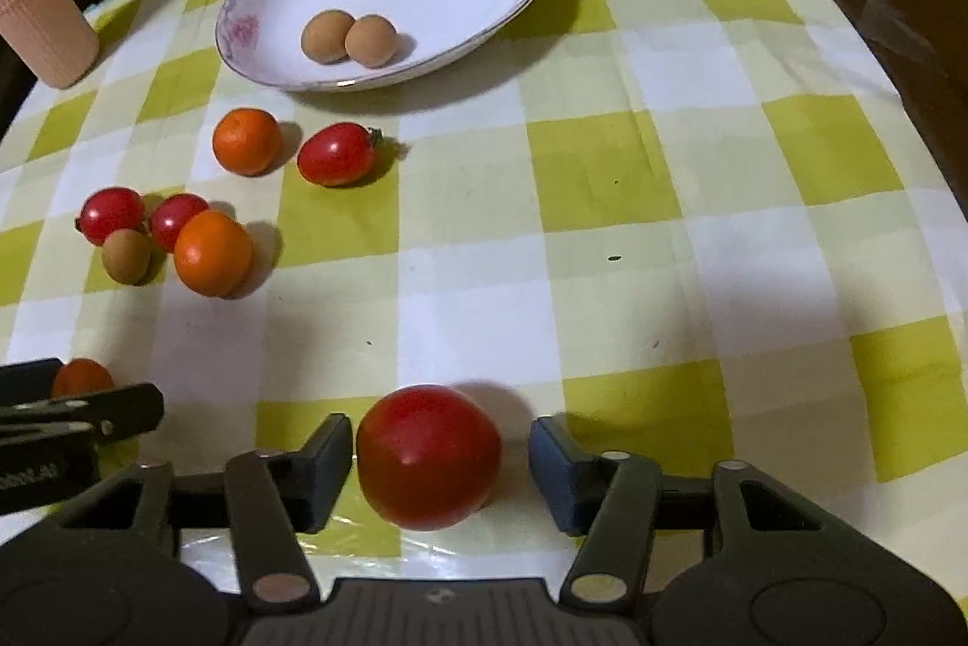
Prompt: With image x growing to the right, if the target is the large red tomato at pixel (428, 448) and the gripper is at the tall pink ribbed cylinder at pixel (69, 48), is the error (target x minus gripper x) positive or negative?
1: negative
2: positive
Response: 2: positive

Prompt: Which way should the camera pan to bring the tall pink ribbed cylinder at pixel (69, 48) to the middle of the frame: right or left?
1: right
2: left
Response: 2: left

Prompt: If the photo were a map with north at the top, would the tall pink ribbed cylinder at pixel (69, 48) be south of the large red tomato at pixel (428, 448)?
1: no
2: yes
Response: 1: no

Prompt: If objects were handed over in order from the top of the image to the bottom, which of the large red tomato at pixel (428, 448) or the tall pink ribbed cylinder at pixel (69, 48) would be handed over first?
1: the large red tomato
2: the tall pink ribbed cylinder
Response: 2: the tall pink ribbed cylinder

